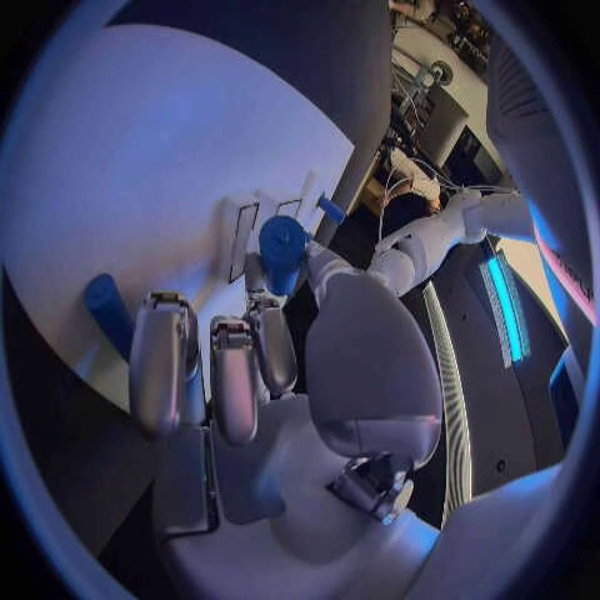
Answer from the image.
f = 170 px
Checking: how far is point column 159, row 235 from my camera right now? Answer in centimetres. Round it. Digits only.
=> 6
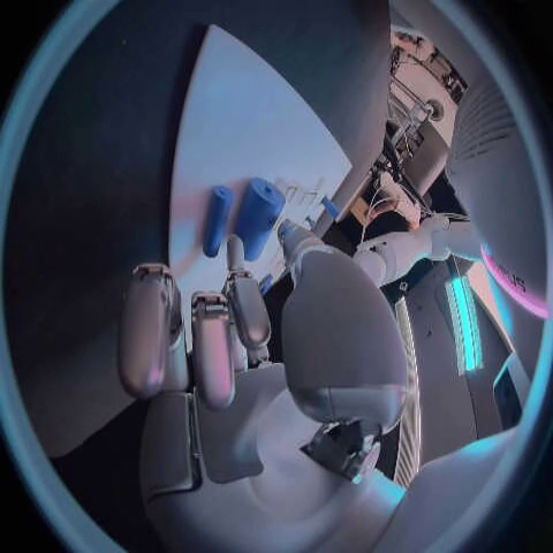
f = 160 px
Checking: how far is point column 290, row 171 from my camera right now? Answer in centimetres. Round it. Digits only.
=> 15
